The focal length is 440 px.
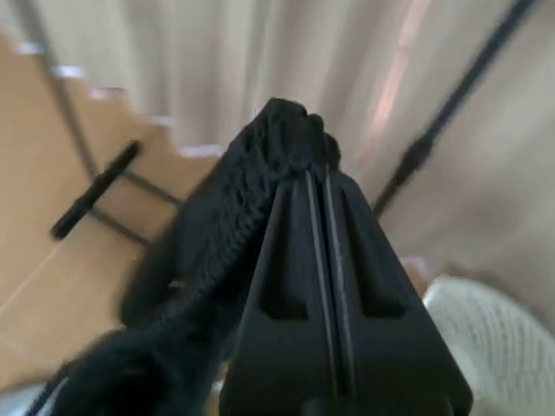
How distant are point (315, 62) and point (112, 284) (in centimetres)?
83.1

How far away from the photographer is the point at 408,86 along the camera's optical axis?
0.831 m

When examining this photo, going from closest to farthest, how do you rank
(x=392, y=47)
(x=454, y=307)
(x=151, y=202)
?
1. (x=392, y=47)
2. (x=454, y=307)
3. (x=151, y=202)

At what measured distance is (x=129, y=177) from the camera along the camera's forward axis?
142.5 centimetres

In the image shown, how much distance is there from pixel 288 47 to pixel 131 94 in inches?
29.49

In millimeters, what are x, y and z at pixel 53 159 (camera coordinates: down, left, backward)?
(-158, 726, -1424)

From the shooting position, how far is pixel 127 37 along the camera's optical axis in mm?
1218

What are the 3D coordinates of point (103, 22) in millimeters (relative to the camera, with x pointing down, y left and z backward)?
(-561, 525, -1313)

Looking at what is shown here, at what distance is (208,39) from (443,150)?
0.628 m

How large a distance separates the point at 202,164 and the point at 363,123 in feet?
2.140

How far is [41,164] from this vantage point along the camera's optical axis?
1.406 m

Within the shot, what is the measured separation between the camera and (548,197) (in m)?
0.888

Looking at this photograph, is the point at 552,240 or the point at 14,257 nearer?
the point at 552,240

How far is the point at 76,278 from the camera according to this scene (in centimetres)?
124.9

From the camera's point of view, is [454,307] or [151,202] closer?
[454,307]

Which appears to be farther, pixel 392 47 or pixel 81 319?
pixel 81 319

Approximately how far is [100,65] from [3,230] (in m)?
0.618

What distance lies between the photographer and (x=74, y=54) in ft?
4.764

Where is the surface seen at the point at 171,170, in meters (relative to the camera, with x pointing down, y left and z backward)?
(-0.127, 0.350, -1.462)

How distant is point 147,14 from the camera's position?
3.714ft

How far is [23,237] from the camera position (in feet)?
4.205

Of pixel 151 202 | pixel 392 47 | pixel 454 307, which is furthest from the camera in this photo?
pixel 151 202

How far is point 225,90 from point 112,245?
567 millimetres
